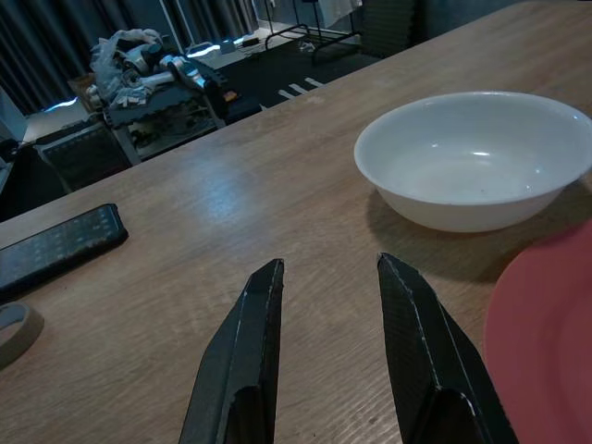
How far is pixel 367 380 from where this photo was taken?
0.651 ft

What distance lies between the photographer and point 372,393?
193 mm

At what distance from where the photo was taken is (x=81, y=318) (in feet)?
0.960

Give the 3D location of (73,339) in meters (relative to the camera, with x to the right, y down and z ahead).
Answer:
(-0.165, 0.084, 0.277)

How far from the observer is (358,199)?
32.8 cm

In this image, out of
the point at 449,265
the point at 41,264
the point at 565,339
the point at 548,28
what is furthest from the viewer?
the point at 548,28

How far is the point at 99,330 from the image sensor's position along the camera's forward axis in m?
0.278

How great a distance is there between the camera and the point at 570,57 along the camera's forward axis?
44.6cm

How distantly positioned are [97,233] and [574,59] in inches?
21.24

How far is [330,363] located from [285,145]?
0.942ft

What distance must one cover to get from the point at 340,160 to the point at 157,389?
0.257m

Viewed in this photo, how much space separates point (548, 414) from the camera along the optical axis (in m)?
0.159

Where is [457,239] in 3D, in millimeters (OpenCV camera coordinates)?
(105, 12, 264)

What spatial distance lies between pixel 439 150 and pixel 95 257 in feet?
1.054

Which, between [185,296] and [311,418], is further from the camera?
[185,296]

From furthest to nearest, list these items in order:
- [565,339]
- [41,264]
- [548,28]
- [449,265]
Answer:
[548,28] > [41,264] > [449,265] > [565,339]

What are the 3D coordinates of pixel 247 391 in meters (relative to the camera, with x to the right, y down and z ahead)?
(-0.010, 0.029, 0.066)

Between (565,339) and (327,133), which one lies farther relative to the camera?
(327,133)

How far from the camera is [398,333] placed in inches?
3.50

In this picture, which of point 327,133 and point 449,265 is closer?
point 449,265

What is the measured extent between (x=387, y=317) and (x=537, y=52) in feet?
1.719

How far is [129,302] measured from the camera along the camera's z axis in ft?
0.965

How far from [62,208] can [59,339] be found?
0.228 m
